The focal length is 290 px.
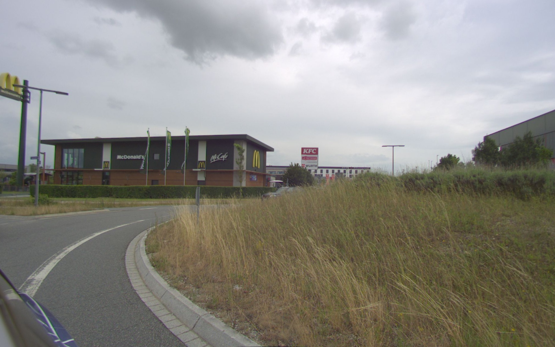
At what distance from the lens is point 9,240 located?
7844 millimetres

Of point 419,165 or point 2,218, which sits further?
point 2,218

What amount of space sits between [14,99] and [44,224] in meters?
56.0

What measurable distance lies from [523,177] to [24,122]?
69693 millimetres

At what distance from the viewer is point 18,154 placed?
52302mm

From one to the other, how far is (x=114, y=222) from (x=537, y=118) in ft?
175

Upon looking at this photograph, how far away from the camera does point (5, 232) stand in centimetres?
939

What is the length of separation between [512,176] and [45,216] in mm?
18633

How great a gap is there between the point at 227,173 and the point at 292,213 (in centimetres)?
3838

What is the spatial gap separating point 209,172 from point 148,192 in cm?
1219

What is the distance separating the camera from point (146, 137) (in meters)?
45.6

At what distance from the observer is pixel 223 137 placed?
44.4 m

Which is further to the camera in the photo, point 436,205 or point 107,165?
point 107,165

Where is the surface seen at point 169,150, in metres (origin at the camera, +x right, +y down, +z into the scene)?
(-16.07, -3.28, 44.66)

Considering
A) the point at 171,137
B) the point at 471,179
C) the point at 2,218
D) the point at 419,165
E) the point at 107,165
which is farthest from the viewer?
the point at 107,165

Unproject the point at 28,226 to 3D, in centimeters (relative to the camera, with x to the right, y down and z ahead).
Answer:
(-928, 198, 1094)

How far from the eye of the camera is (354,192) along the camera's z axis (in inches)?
379

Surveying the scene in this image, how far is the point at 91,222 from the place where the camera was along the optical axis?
39.4 feet

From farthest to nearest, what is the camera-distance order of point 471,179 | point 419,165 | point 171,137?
point 171,137 → point 419,165 → point 471,179

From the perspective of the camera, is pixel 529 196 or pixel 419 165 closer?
pixel 529 196

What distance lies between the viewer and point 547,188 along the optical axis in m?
6.59

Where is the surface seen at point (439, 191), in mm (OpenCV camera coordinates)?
(4400, 480, 7626)

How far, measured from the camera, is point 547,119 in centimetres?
3855
